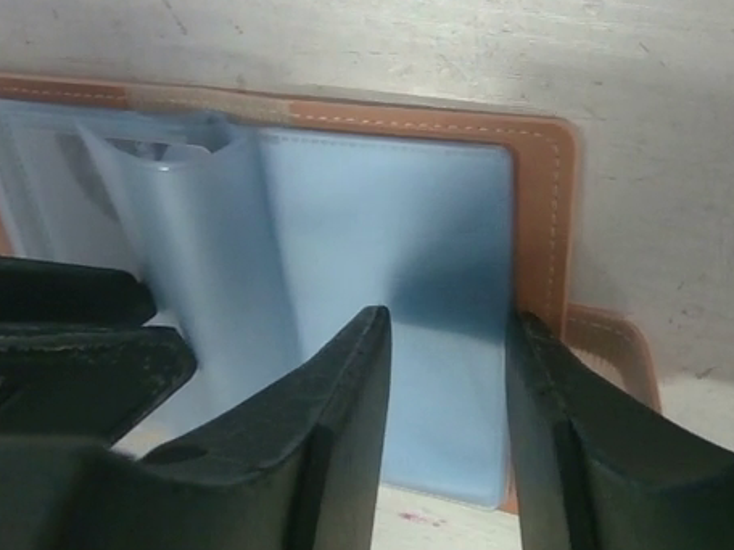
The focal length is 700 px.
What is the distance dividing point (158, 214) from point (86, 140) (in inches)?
1.10

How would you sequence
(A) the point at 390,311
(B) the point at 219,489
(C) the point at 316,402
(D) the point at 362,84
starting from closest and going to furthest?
(B) the point at 219,489 < (C) the point at 316,402 < (D) the point at 362,84 < (A) the point at 390,311

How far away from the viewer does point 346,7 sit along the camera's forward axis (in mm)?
133

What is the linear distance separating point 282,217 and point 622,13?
0.086 m

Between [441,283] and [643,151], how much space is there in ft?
0.170

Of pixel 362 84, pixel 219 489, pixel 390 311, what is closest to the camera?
pixel 219 489

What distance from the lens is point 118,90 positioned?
0.167m

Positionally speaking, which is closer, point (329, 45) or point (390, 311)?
point (329, 45)

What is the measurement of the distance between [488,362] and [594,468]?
0.308 feet

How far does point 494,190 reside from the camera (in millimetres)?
136

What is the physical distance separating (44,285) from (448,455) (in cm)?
10.3

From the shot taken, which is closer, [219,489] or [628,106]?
[219,489]

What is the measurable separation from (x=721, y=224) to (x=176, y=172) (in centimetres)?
10.8

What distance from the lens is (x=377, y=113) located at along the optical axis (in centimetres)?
14.1

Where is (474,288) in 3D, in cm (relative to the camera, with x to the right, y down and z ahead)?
(2.4, 0.3, 15.0)

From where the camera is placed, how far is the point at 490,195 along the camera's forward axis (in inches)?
5.40

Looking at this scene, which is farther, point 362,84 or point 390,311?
point 390,311

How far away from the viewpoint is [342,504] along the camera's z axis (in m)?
0.096

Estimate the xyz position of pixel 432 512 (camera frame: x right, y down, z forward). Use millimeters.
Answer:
(19, 67, 200)

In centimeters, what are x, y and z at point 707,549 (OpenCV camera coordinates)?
(2.2, 1.8, 4.4)

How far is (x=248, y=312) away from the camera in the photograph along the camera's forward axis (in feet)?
0.560

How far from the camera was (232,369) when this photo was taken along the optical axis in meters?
0.176

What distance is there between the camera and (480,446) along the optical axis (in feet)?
0.571
